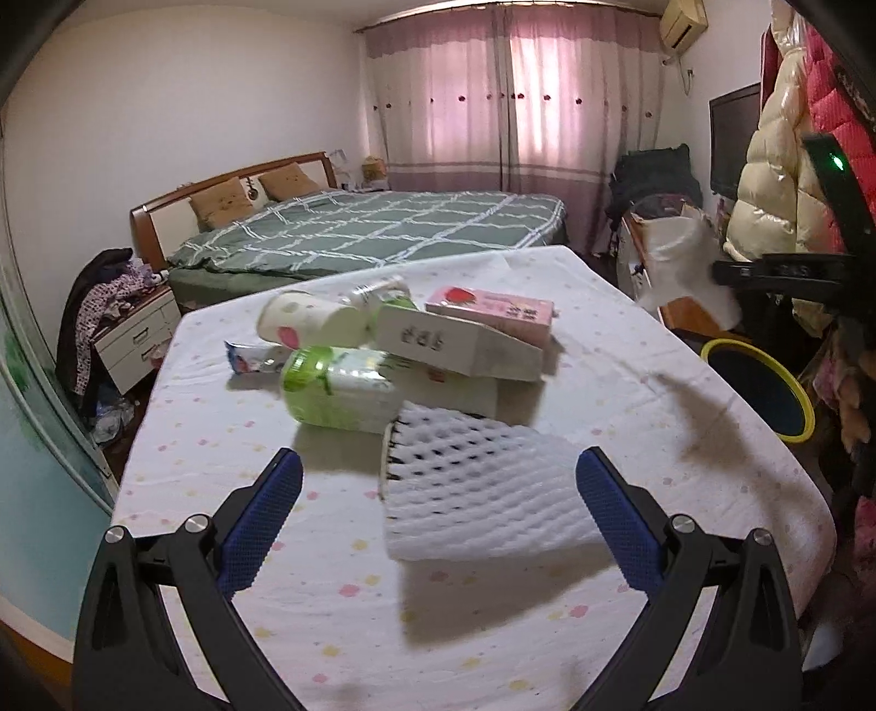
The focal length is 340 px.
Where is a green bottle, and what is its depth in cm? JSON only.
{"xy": [339, 389], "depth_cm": 21.7}
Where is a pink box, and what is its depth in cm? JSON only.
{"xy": [493, 310], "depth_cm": 31.2}
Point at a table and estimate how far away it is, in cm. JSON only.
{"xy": [629, 371], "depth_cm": 29.1}
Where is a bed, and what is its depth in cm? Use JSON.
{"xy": [373, 231], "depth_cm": 149.9}
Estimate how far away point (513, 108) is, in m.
2.318
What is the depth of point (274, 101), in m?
1.974
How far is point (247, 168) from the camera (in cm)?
200.8
